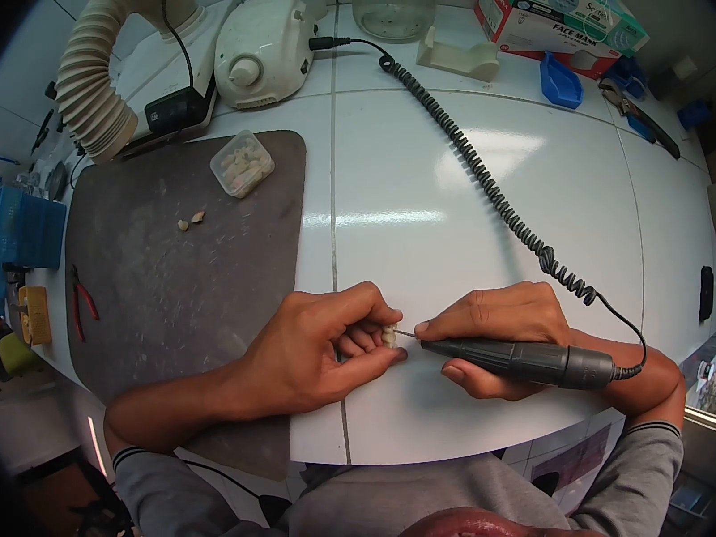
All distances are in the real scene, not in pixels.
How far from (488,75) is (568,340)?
11.12 inches

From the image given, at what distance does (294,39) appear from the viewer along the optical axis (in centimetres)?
20.0

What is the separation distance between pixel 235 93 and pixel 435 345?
30.3 centimetres

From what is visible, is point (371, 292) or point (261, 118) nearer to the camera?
point (371, 292)

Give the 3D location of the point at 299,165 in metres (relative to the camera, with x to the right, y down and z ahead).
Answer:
(-0.057, -0.097, 0.246)

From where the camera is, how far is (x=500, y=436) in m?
0.22

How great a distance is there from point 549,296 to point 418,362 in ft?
0.42

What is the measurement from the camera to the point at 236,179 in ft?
0.79

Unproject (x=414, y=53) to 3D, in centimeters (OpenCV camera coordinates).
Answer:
(6.2, -25.4, 24.6)

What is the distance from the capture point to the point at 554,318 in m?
0.14

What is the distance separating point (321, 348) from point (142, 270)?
259mm

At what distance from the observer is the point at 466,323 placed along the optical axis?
0.17 metres

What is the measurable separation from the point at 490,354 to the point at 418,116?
22.8 cm

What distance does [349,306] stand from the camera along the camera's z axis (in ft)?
0.60

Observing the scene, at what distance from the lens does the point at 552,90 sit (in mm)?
217

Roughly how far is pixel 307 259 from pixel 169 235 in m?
0.17

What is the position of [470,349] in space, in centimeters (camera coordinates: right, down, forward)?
(7.6, 5.6, 17.1)

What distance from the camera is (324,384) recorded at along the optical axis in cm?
18.1

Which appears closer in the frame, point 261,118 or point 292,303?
point 292,303

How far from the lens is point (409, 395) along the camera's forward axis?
234mm
